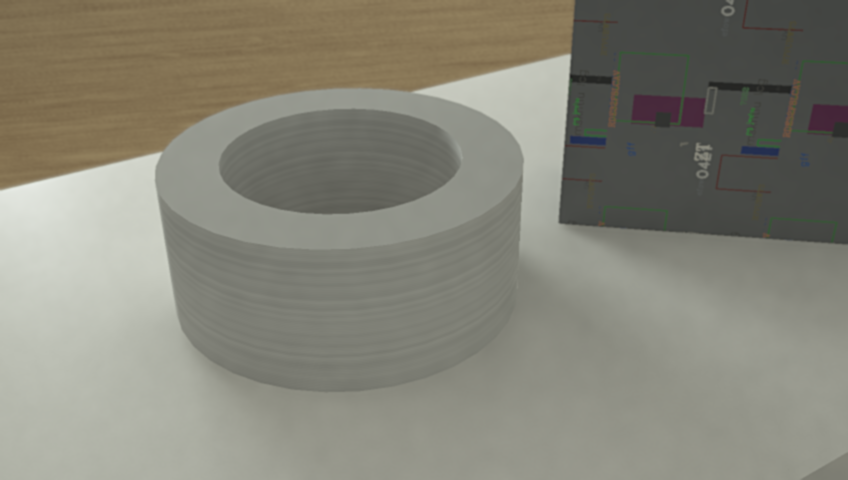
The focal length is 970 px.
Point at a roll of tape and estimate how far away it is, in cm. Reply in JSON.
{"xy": [342, 268], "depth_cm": 25.8}
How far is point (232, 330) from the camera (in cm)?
27.8
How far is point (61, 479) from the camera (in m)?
0.250
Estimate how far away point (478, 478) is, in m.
0.249
